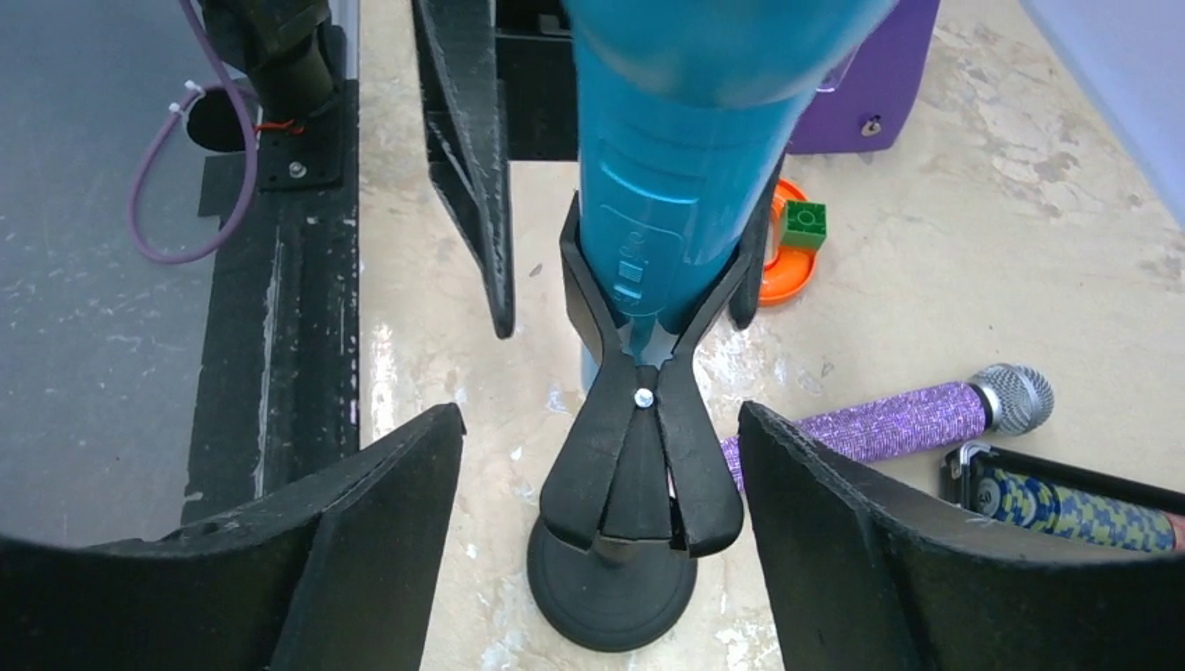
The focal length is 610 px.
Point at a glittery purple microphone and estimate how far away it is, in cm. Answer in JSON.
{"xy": [920, 420], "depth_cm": 40.3}
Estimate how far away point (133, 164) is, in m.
0.52
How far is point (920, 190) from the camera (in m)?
0.54
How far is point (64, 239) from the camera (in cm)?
48.4
